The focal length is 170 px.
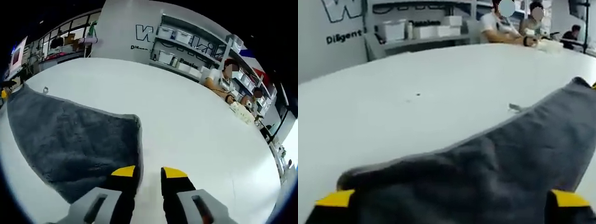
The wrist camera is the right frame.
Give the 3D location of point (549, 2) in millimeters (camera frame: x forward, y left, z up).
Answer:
(3816, -3077, 3427)

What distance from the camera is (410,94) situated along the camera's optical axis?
0.437 metres

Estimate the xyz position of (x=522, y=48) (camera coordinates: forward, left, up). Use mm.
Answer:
(1090, -531, 459)

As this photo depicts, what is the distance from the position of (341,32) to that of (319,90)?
1916 mm

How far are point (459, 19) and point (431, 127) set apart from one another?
241.0 centimetres

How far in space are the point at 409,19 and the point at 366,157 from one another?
2653mm

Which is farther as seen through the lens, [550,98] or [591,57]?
[591,57]

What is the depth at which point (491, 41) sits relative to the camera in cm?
144.4

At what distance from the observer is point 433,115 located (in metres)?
0.343

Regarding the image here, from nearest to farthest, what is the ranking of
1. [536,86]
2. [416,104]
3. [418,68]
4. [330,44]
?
[416,104] → [536,86] → [418,68] → [330,44]

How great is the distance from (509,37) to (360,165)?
1.507 meters

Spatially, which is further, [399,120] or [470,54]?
[470,54]

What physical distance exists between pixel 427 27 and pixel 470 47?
4.287 ft

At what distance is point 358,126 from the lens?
31.9 centimetres

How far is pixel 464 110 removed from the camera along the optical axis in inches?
14.00

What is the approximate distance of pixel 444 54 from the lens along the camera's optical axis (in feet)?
2.847

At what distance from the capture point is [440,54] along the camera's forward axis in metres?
0.855

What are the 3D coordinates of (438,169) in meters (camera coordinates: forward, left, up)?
(0.188, 0.010, -0.064)

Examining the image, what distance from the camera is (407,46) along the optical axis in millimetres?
2453

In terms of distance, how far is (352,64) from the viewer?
7.037ft

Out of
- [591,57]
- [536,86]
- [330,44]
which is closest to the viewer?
[536,86]

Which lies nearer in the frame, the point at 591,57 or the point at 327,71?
the point at 591,57

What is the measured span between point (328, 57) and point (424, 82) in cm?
217.6
